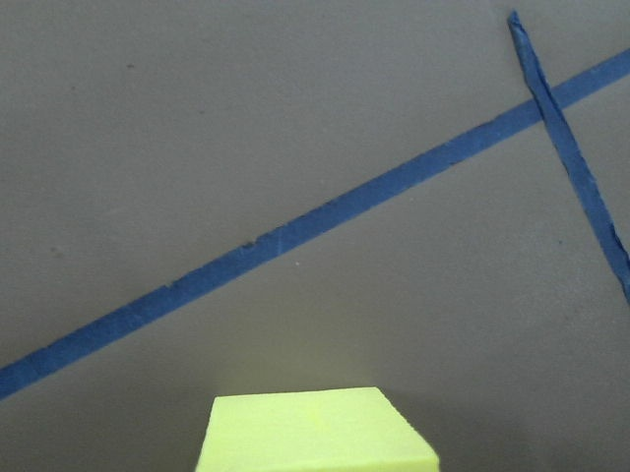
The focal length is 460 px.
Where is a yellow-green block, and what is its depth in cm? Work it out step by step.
Location: (346, 430)
Opposite edges: (208, 429), (412, 429)
Size in pixels = 412 - 208 = 204 px
Real size ≈ 6.0 cm
Depth = focal length * real size / size in pixels = 460 * 6.0 / 204 = 13.5 cm
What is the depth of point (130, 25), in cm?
16.8
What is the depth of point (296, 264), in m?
0.18
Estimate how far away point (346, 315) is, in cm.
17.8
